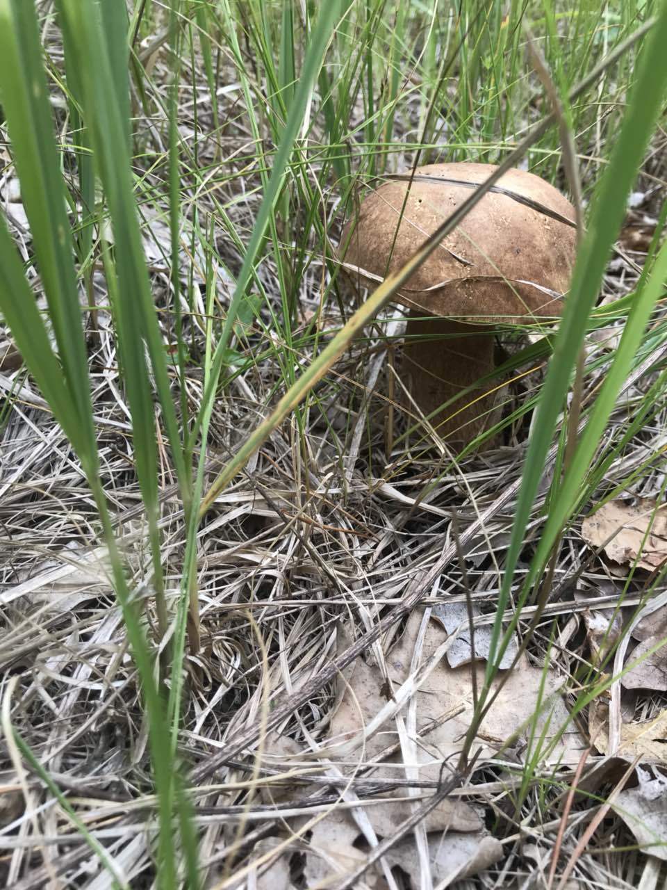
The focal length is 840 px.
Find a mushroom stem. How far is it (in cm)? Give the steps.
Position in the image: (450, 375)
Opposite edges: (416, 311), (472, 441)
Size in pixels = √((472 - 416)² + (441 - 311)²) = 142 px
True size ≈ 6.5 cm
Depth = focal length × true size / size in pixels = 840 × 6.5 / 142 = 38.5 cm
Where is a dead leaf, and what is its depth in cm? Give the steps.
Position in the image: (454, 708)
Opposite edges: (346, 695), (577, 733)
Size in pixels = √((577 - 346)² + (733 - 695)²) = 234 px
True size ≈ 7.7 cm
Depth = focal length × true size / size in pixels = 840 × 7.7 / 234 = 27.6 cm
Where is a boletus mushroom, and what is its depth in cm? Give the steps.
Position in the image: (463, 276)
Opposite edges: (450, 441), (474, 164)
Size in pixels = √((474 - 450)² + (441 - 164)²) = 278 px
True size ≈ 10.7 cm
Depth = focal length × true size / size in pixels = 840 × 10.7 / 278 = 32.3 cm
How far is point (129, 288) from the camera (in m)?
0.205
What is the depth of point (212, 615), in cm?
28.1
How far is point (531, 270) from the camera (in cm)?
31.7
